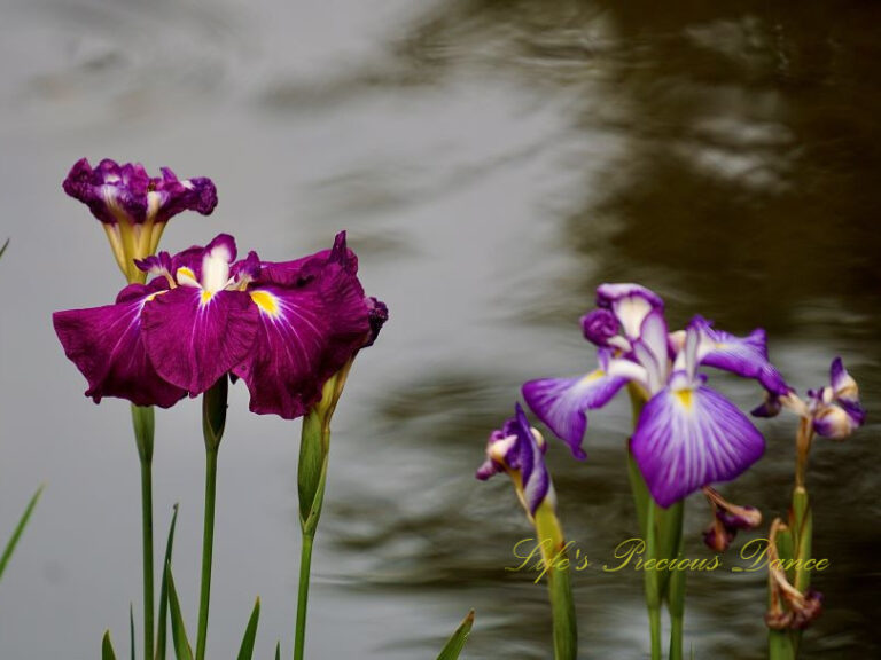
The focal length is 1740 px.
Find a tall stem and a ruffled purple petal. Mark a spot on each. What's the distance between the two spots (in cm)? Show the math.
Tall stem: at (208, 549), depth ~ 98.8 cm
Ruffled purple petal: at (303, 337), depth ~ 95.5 cm
Difference in the image plane ~ 13.1 cm
Depth difference = 98.8 - 95.5 = 3.3 cm
Total distance = sqrt(difference in the image plane**2 + depth difference**2) = sqrt(13.1**2 + 3.3**2) = 13.5 cm
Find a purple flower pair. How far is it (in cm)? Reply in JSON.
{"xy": [212, 309], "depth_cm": 97.1}
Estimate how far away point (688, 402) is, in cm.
80.9
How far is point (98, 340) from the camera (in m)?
0.978
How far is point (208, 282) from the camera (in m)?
1.006
